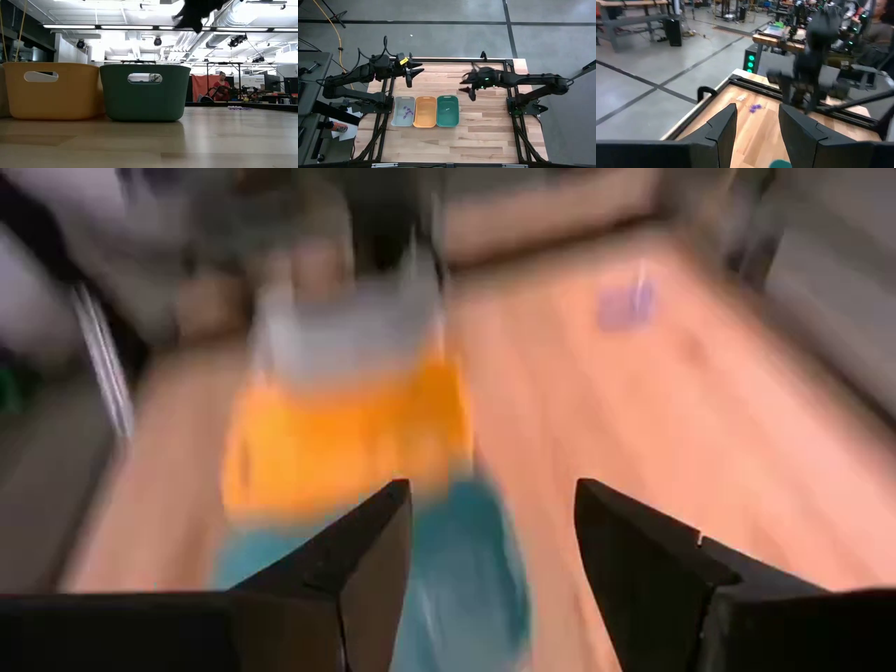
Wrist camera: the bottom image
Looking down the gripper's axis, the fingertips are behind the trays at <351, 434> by 32.4 cm.
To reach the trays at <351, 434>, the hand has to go left.
